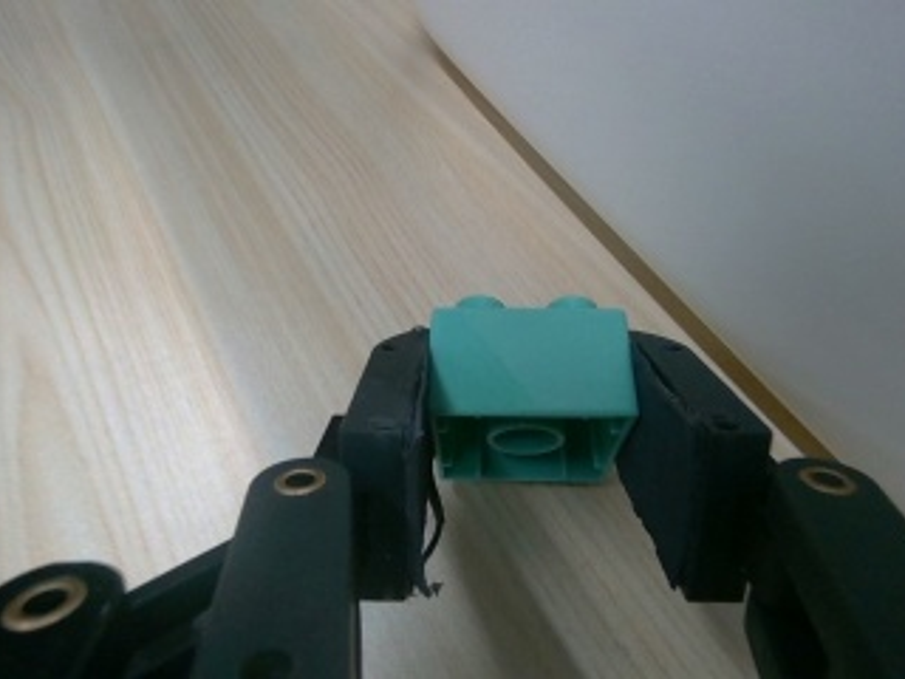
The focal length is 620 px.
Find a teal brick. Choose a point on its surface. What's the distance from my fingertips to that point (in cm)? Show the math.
Where the fingertips would meet: pixel (519, 374), depth ≈ 11.2 cm
Teal brick: pixel (530, 389), depth ≈ 8.1 cm
Ahead = object depth - fingertip depth = 8.1 - 11.2 = -3.1 cm
Right of the fingertips ≈ -0.1 cm
Down from the fingertips ≈ 0.0 cm
Straight-line distance = √(ahead² + right² + down²) = √((-3.1)² + (-0.1)² + 0.0²) = 3.1 cm
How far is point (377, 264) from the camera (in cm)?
15.1
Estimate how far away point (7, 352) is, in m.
0.14
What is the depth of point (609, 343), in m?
0.09
